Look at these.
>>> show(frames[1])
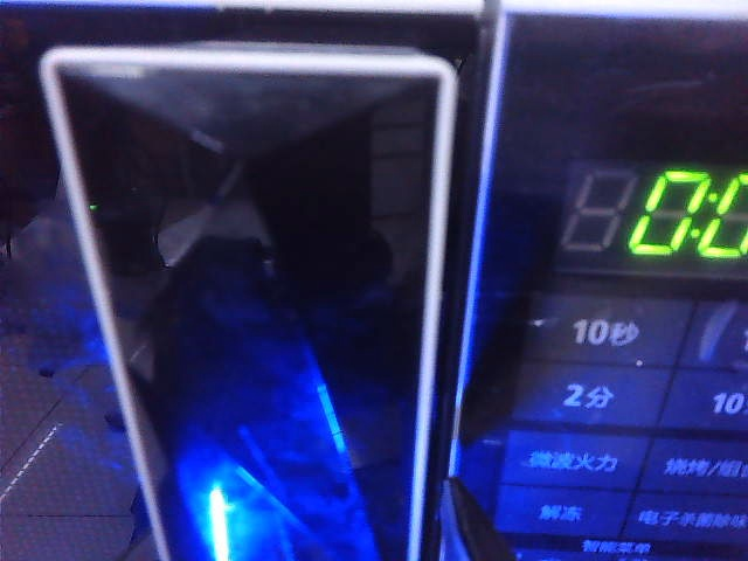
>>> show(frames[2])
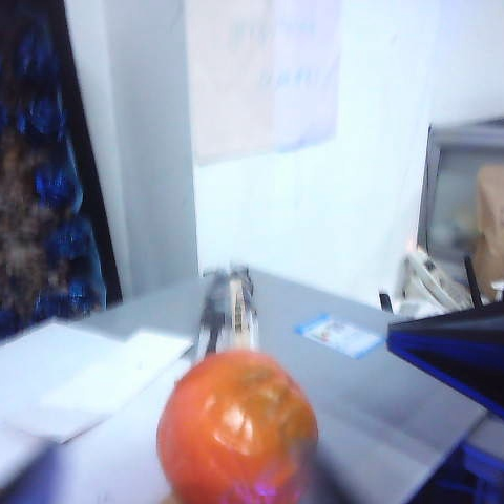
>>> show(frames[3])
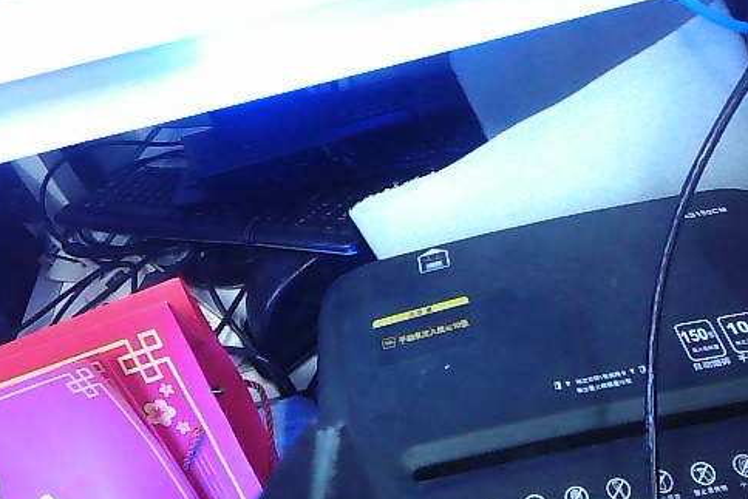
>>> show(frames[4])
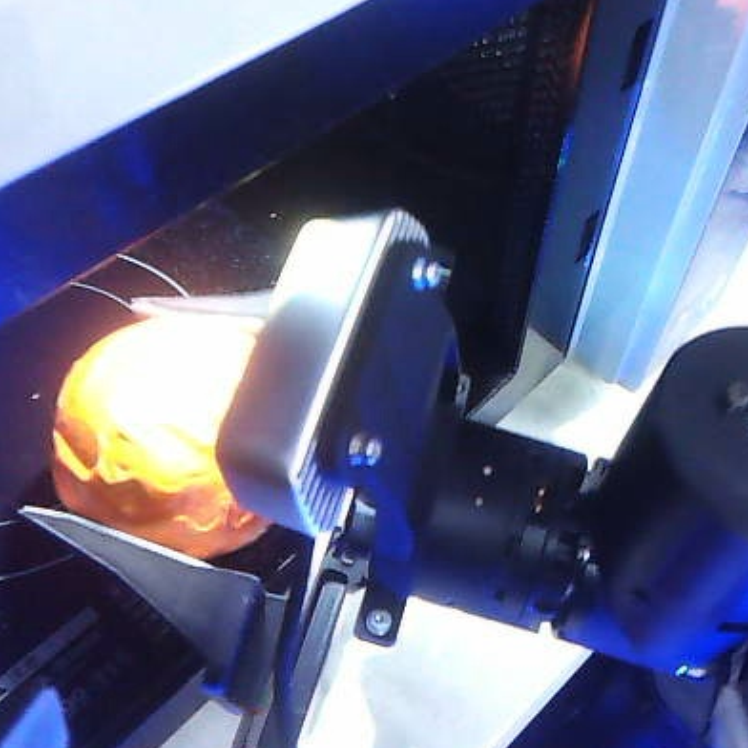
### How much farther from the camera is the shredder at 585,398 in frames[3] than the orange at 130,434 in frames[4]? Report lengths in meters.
0.155

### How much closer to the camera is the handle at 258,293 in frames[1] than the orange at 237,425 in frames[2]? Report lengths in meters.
0.146

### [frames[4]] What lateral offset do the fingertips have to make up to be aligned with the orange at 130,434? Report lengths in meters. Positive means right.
-0.086

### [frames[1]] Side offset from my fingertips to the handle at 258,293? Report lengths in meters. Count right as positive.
-0.003

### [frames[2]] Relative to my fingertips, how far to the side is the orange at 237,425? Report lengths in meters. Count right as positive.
+0.014

